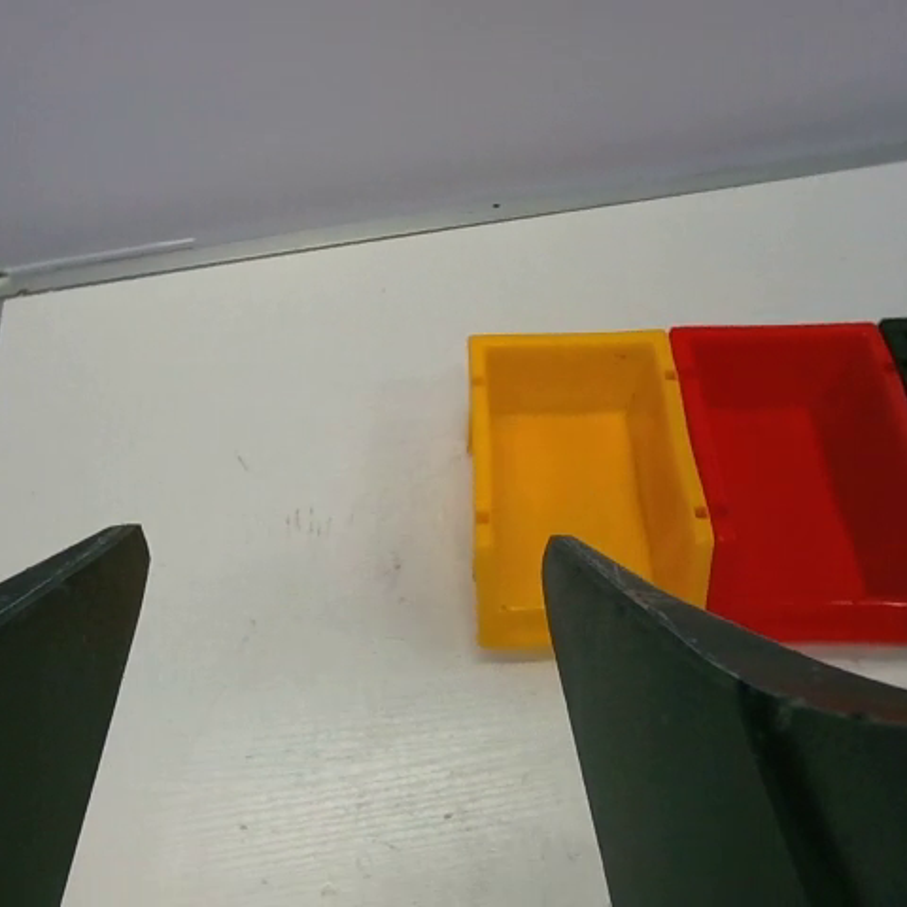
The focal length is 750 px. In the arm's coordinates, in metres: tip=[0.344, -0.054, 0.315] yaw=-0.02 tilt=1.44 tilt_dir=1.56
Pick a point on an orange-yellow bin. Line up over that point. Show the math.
Orange-yellow bin: at (582, 454)
Spot straight below the gripper: (401, 784)
Gap right in the image ≈ 0.122 m
Gap up in the image ≈ 0.201 m
Image right, in the arm's axes = (cos(yaw), sin(yaw)) = (cos(-0.02), sin(-0.02)) = (1.000, -0.020)
Image up, in the arm's axes = (-sin(yaw), cos(yaw)) = (0.020, 1.000)
Move = gap right × image right + gap up × image up = 0.122 × (1.000, -0.020) + 0.201 × (0.020, 1.000) = (0.126, 0.199) m
Goal = tip + move = (0.344, -0.054) + (0.126, 0.199) = (0.470, 0.145) m
Distance to move = √(0.126² + 0.199²) = 0.236 m
Already lined up (within 0.02 m)? 0.236 ≥ 0.02, so no
